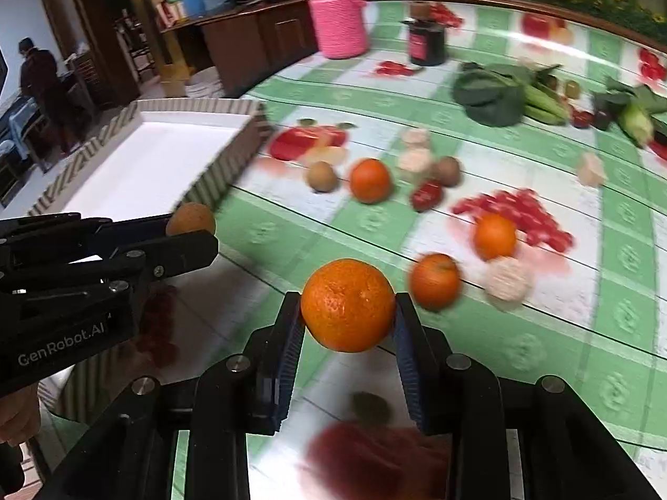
**Which direction, right or left in the image, do you nudge the orange at (346, 298) to move it nearer the brown round fruit at (192, 215)?
A: right
B: left**
B: left

**After a 90-degree clockwise rotation of the image, is the orange at (346, 298) positioned above or below the brown round fruit at (192, 215)?
A: below
B: above**
A: below

